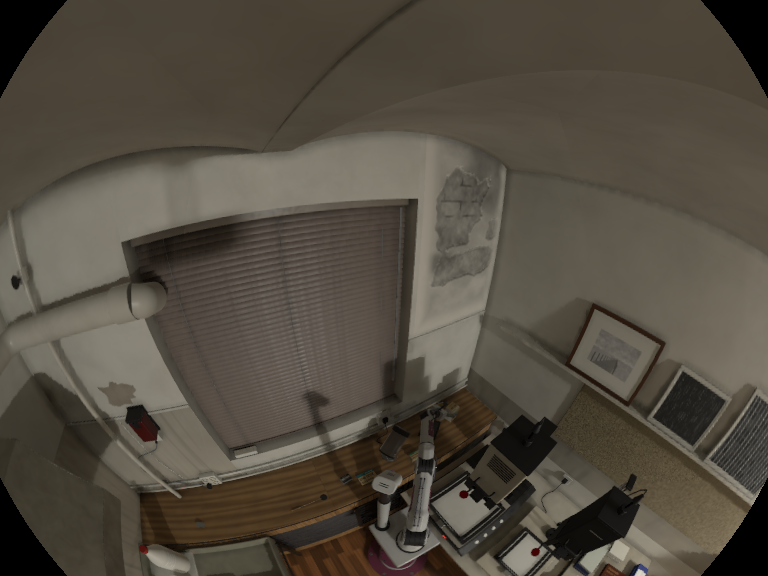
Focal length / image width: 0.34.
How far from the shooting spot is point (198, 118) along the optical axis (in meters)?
0.278

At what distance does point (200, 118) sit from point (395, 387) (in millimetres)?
1653

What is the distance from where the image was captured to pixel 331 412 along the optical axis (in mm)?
1365

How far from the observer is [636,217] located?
68.9cm

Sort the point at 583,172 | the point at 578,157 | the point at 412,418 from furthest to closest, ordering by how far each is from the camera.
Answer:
the point at 412,418 > the point at 583,172 > the point at 578,157

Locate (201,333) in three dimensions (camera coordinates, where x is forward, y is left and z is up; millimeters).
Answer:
(827, 716, -179)

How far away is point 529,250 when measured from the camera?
124.6 cm

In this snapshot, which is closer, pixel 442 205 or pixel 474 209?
pixel 442 205

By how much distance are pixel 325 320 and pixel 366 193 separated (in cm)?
56.9

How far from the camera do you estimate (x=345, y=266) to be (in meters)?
1.060

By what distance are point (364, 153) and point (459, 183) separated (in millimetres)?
496

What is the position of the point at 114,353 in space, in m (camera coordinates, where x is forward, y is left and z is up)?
(0.570, 1.024, -0.249)

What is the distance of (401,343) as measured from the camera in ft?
4.619

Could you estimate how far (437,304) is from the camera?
132.4 cm

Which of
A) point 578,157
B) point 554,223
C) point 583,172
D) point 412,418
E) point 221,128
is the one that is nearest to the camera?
point 221,128

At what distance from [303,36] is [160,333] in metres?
1.103

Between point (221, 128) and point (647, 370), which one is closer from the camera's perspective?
point (221, 128)

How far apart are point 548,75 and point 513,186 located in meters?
1.305

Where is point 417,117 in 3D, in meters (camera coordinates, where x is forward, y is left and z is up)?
(0.531, -0.082, 0.416)

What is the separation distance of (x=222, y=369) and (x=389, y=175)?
1060 millimetres

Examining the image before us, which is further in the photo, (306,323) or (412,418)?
(412,418)

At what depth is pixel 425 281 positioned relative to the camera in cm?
122.0

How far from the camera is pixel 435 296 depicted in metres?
1.292
